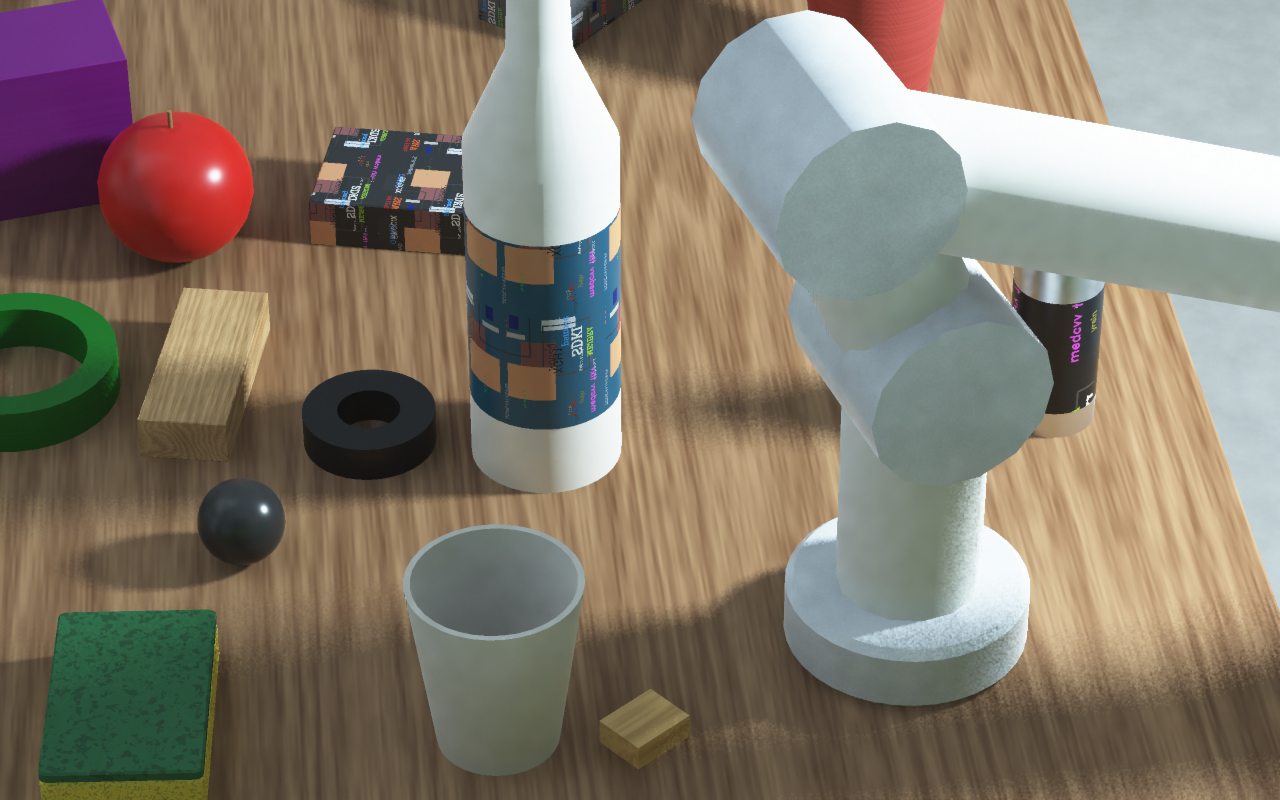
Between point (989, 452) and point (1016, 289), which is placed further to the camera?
point (1016, 289)

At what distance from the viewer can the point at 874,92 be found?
5.546 ft

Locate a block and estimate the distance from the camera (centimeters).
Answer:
(644, 728), 184.1 centimeters

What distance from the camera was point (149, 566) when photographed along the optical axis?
6.416 feet

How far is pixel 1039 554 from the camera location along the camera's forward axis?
6.438ft

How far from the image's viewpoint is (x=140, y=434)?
6.618ft

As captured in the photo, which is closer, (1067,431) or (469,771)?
(469,771)

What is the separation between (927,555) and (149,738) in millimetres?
366

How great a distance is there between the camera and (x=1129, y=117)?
394.8cm

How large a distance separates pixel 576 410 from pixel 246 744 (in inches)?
9.78

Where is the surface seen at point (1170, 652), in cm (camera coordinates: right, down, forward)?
(25.2, 12.0, 190.3)

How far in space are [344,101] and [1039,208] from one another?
67.3 cm

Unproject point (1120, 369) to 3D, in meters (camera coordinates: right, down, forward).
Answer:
(0.250, -0.016, 2.084)

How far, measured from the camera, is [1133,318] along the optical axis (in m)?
2.12

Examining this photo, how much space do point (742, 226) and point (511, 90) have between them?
1.089 ft

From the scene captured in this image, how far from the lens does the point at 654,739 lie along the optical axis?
1836 millimetres

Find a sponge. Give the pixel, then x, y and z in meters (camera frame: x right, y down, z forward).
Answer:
(130, 706), at (-0.233, 0.140, 1.833)

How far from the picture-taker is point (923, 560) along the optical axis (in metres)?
1.85

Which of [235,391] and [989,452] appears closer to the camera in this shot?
[989,452]
